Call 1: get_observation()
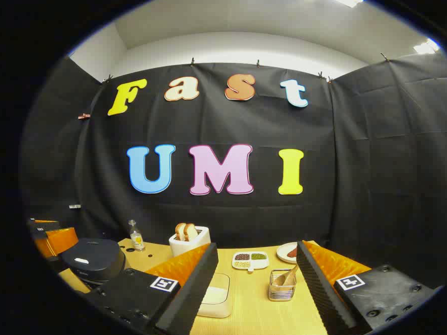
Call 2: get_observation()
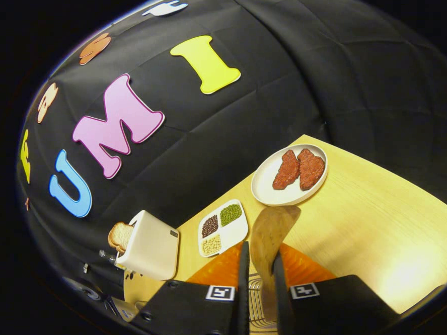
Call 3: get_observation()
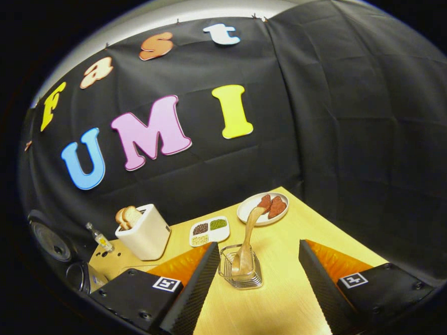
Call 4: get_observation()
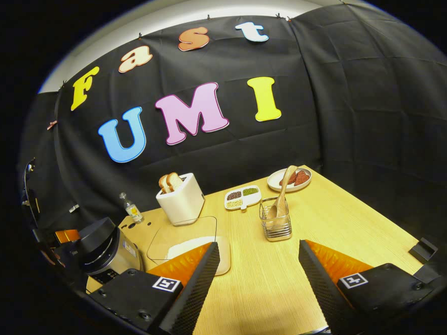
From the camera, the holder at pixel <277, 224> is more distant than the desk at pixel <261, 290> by thirteen centimetres.
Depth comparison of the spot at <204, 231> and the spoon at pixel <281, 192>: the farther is the spot at <204, 231>.
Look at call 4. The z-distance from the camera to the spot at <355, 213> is thirty-five centimetres.
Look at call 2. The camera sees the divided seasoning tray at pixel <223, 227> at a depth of thirty-nine centimetres.
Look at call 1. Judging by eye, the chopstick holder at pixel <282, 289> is thirty centimetres from the camera.
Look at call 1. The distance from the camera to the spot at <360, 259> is fifty-eight centimetres.
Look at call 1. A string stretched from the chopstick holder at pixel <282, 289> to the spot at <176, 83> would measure one hundred thirty-two centimetres.
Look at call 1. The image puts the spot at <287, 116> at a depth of one hundred centimetres.
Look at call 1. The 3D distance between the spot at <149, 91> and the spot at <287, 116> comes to ninety-nine centimetres.
